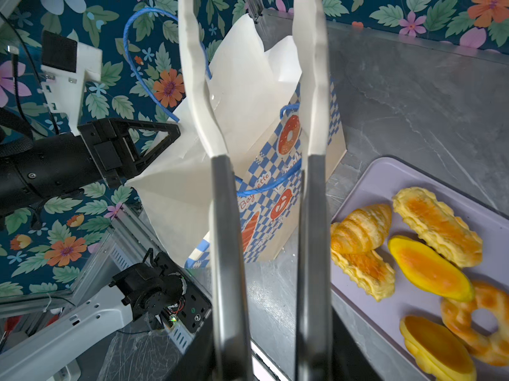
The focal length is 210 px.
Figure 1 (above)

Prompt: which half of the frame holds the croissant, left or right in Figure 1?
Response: right

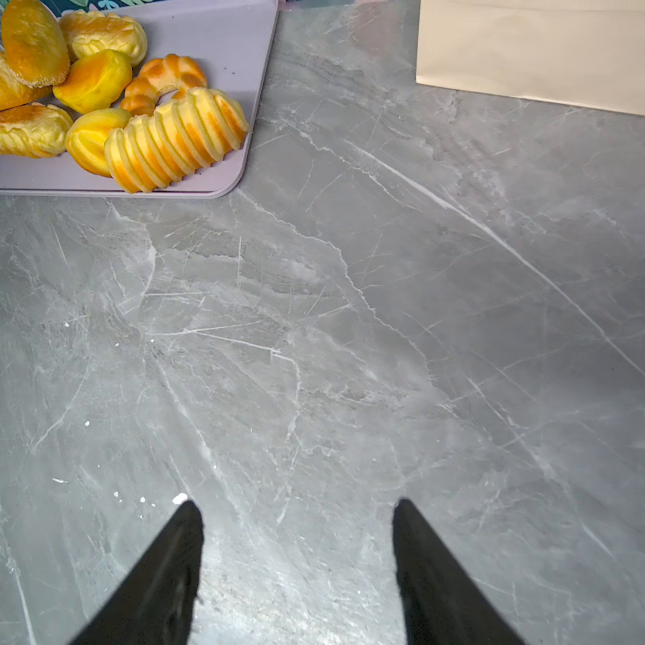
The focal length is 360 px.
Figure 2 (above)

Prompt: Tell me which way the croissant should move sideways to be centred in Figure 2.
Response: right

